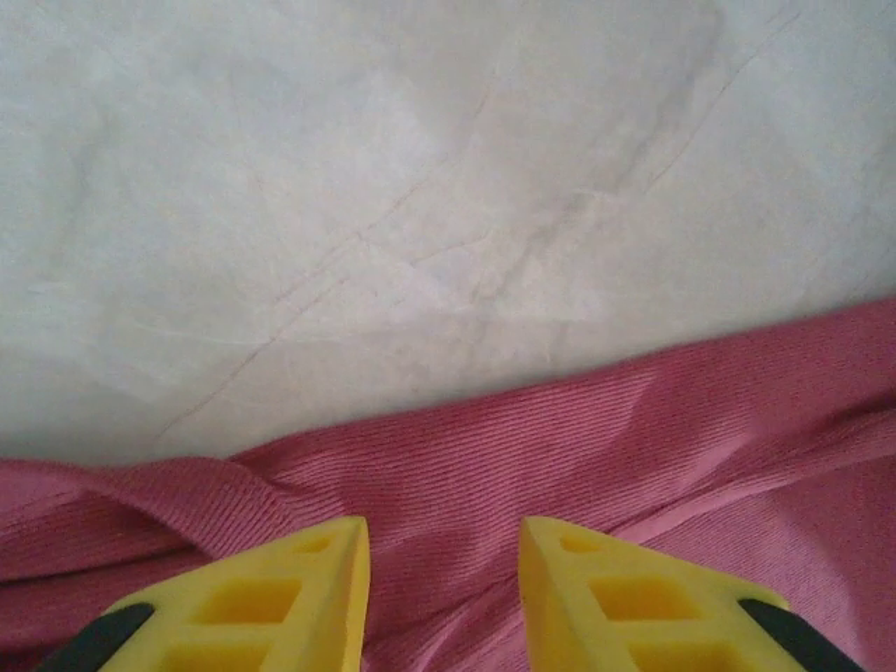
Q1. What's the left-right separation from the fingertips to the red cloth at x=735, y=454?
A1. right 11.3 centimetres

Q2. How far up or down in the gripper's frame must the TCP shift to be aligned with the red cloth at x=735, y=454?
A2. down 6.0 centimetres

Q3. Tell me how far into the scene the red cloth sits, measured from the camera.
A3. 21.0 centimetres

